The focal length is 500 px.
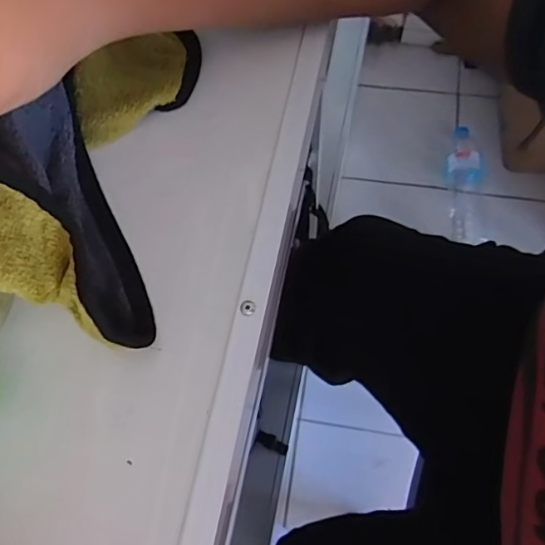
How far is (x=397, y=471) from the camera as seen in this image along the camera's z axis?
0.957 meters

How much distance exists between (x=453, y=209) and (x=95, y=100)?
1.006 meters

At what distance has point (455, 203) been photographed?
44.53 inches

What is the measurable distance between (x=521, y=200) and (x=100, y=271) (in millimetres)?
1101

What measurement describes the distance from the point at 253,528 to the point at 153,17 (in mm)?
822

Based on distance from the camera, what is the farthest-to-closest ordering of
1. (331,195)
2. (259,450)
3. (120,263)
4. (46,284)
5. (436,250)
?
(331,195) > (259,450) > (436,250) > (120,263) > (46,284)

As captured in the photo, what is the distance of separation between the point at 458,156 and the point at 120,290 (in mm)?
1055

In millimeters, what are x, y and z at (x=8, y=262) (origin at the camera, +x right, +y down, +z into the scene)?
(-97, -4, 185)

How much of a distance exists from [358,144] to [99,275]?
1.060 m

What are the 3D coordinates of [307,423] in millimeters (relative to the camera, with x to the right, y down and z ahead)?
(72, 305, 1014)

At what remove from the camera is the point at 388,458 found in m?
0.973

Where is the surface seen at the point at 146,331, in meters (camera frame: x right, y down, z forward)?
(-0.052, 0.024, 0.208)

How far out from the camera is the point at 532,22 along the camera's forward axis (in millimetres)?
237

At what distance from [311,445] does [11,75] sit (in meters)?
0.933

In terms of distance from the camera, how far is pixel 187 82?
0.251 m

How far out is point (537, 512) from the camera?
0.963 ft

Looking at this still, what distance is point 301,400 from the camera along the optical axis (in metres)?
1.035

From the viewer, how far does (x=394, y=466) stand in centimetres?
96.3

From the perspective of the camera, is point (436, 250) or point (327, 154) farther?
point (327, 154)

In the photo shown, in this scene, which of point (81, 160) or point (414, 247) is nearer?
point (81, 160)

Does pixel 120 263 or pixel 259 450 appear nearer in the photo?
pixel 120 263

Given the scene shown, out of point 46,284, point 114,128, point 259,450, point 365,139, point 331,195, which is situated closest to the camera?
point 46,284

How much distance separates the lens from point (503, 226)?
1066 millimetres
